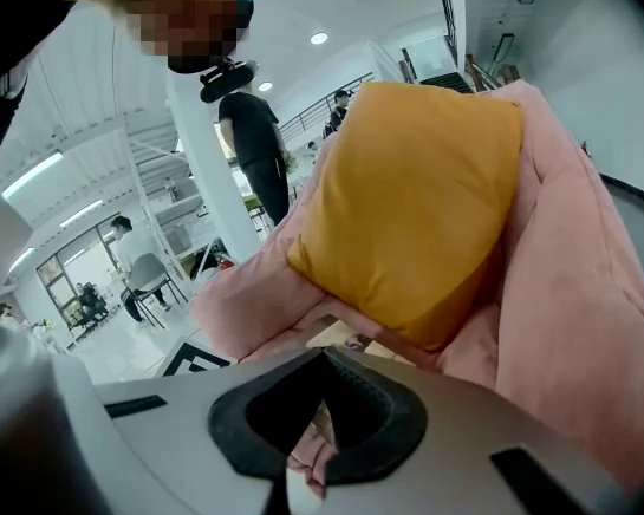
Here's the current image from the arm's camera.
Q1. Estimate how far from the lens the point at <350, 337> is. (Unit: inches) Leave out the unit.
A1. 11.7

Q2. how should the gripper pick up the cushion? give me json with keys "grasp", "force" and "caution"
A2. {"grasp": "pinch an edge or corner", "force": "gentle but firm", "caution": "avoid catching the pink seat fabric underneath"}

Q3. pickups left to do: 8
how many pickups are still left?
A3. there are 8 pickups left to do.

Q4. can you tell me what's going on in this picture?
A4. a gripper is in front of a pink padded seat with a mustard cushion on it, in a bright white room with a few people in the background.

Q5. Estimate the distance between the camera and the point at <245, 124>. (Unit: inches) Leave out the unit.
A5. 44.3

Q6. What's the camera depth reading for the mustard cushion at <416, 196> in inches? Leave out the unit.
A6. 9.7

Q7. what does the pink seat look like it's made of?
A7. soft padded fabric

